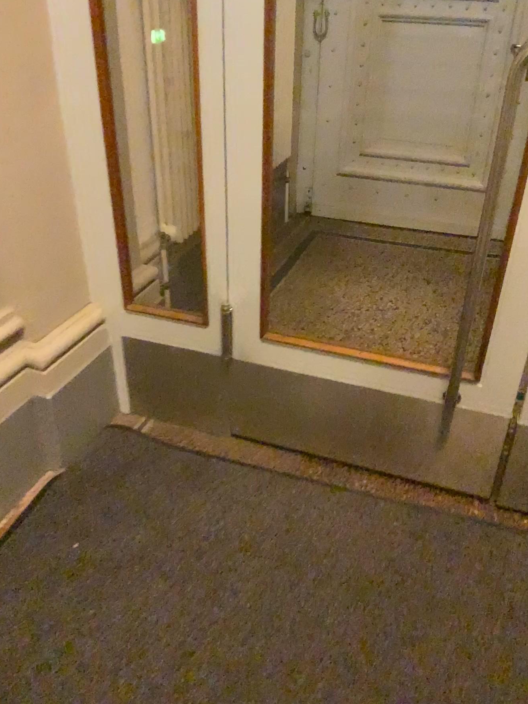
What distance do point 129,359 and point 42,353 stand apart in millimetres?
339

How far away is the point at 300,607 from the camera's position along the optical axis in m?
1.59

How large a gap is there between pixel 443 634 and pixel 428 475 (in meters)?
0.48

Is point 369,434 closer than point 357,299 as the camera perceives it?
Yes

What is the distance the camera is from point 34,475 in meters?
1.94

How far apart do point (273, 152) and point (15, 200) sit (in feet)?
7.43

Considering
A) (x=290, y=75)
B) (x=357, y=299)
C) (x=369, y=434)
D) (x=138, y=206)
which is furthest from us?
(x=290, y=75)

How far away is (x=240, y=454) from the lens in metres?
2.07

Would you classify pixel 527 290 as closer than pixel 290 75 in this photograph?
Yes

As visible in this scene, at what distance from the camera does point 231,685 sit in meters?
1.42

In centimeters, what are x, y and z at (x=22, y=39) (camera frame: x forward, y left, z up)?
(154, 59, 76)

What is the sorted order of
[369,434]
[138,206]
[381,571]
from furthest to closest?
[138,206]
[369,434]
[381,571]

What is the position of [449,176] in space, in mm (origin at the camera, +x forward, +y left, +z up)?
(3653, -1074, 1014)

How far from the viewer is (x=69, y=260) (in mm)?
1876

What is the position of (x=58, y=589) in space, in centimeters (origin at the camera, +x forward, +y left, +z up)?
(162, 52, -60)

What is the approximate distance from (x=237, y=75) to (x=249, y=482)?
1157mm

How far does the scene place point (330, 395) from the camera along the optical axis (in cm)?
187

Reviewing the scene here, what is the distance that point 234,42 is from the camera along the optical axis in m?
1.49

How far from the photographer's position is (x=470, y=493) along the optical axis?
1.88m

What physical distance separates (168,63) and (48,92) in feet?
2.45

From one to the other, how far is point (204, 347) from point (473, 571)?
38.9 inches

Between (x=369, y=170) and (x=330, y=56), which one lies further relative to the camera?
(x=369, y=170)

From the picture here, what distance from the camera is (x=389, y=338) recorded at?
111 inches
